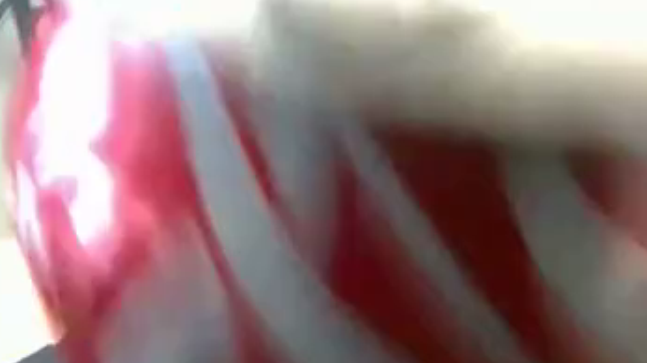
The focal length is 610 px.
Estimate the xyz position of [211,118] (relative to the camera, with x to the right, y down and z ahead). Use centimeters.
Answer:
(-1.0, -0.5, 5.2)

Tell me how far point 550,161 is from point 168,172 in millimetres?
32

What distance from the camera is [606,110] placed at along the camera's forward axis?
52mm

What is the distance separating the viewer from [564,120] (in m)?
0.051

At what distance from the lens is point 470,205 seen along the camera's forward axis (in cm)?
5.0

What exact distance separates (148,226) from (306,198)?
15 millimetres

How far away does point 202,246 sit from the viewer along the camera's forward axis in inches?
2.09

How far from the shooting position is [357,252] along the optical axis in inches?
2.00

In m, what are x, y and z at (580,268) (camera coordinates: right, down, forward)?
(0.022, 0.008, 0.052)

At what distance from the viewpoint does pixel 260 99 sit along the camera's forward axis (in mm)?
51

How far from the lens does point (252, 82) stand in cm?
5.1

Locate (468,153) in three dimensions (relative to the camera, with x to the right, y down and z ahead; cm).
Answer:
(1.2, -0.2, 5.0)

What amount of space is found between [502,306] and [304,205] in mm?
19

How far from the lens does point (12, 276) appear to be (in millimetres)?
266

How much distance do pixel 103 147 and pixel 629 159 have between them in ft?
0.151

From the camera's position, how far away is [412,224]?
1.98 inches
